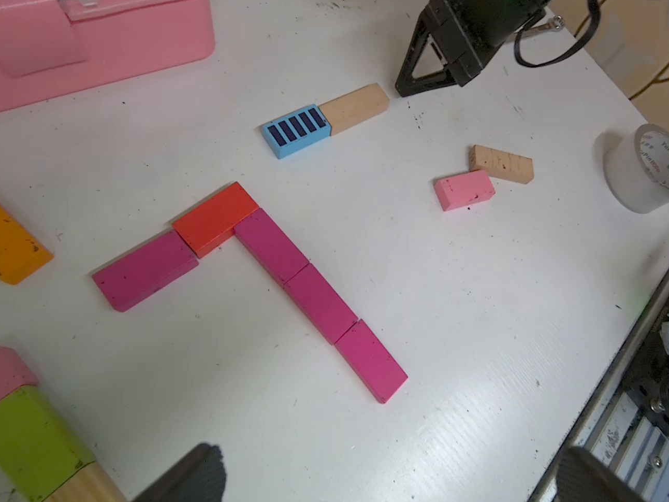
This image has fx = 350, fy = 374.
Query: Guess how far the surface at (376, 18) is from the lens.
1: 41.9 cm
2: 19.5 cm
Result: 1
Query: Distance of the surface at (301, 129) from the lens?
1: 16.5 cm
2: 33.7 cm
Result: 2
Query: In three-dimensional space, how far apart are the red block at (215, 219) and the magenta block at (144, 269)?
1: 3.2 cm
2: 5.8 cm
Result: 2
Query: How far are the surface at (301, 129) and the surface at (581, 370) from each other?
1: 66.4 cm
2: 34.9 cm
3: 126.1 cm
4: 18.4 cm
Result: 2
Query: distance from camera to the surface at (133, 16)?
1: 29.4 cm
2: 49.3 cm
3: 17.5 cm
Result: 1
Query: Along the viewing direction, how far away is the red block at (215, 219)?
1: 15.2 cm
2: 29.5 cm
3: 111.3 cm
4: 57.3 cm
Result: 2
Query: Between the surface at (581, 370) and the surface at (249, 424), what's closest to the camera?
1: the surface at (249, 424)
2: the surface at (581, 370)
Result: 1
